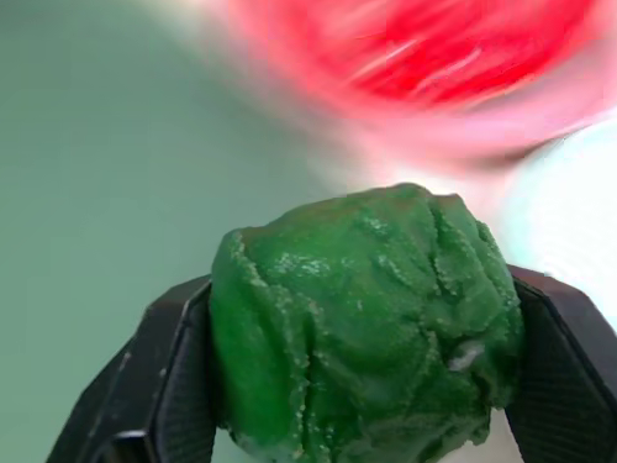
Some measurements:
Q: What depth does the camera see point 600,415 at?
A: Roughly 6.0 cm
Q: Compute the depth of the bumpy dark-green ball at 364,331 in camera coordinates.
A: Roughly 6.8 cm
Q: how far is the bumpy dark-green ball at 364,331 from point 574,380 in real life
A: Roughly 2.9 cm
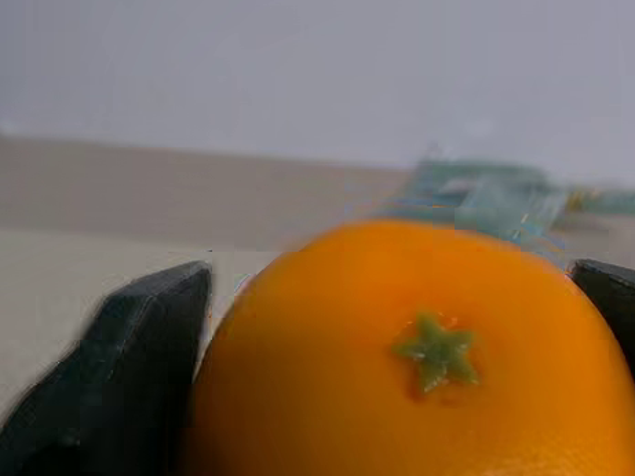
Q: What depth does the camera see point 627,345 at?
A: Roughly 7.7 cm
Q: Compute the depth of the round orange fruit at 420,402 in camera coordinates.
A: Roughly 6.3 cm
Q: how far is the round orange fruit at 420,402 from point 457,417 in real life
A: Roughly 0.5 cm
